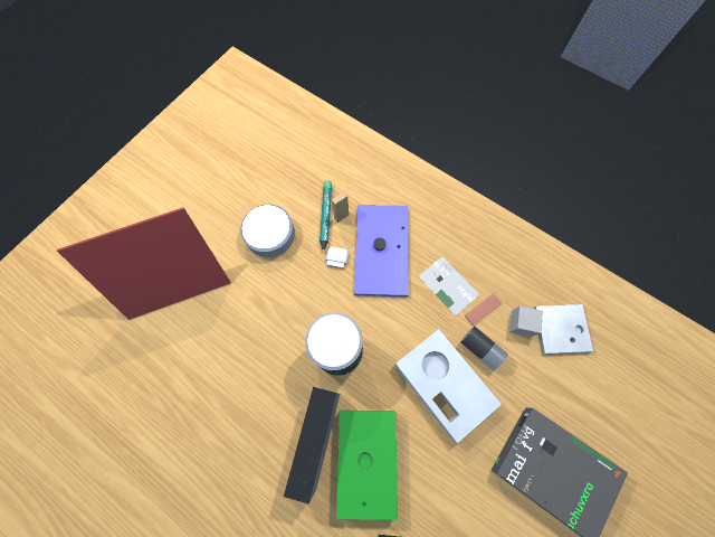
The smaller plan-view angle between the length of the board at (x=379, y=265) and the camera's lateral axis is 88 degrees.
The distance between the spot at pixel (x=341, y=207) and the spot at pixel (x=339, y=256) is 80mm.
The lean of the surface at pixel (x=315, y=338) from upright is 90 degrees.
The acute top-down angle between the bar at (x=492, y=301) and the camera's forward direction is 56 degrees.
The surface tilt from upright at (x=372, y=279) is 90 degrees.
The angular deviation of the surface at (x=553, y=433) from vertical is 90 degrees.
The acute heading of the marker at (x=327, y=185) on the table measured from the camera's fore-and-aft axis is 5 degrees.
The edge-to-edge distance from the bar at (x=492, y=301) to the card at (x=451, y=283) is 9mm.
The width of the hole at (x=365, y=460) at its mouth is 20mm.
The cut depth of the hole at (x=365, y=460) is 6mm.
